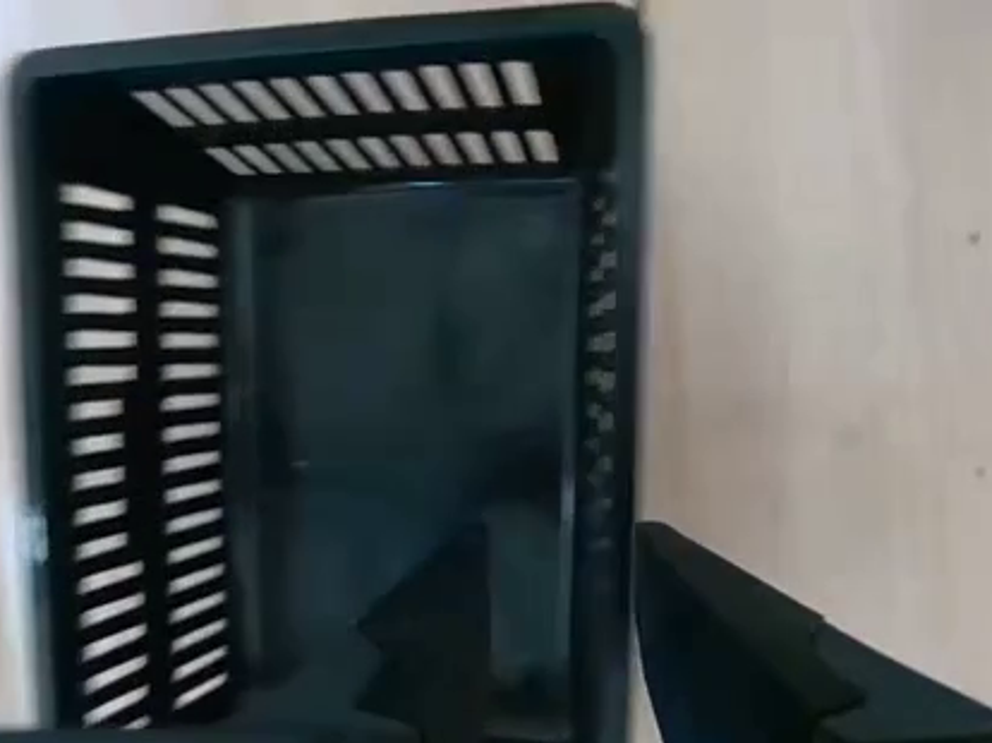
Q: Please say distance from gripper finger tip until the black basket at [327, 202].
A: About 4.6 inches from the black basket at [327, 202].
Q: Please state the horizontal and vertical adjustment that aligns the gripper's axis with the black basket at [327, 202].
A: Move 2.0 inches to the left and 1.7 inches up.
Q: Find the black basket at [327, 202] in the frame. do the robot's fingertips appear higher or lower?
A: In the frame, the robot's fingertips appear lower than the black basket at [327, 202].
